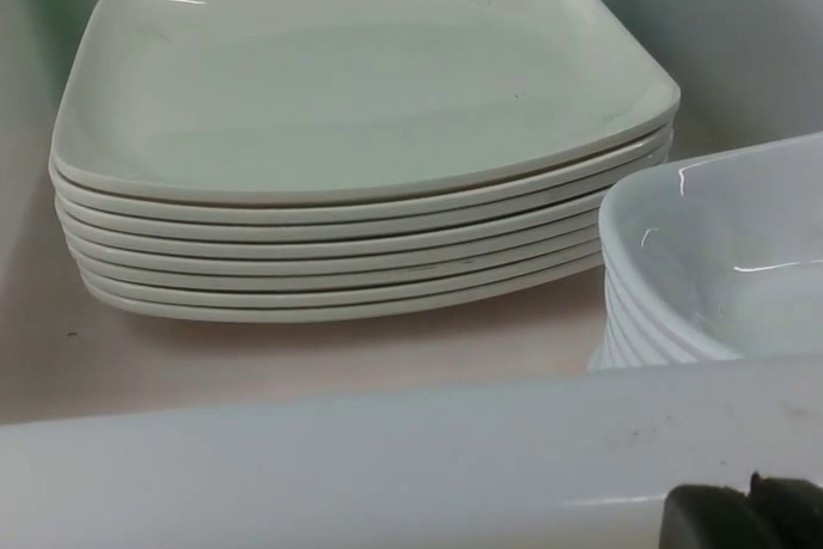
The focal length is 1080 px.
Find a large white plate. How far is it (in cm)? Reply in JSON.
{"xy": [426, 77], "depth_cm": 48.1}
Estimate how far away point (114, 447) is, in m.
0.148
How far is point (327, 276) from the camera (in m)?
0.369
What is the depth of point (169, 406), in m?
0.379
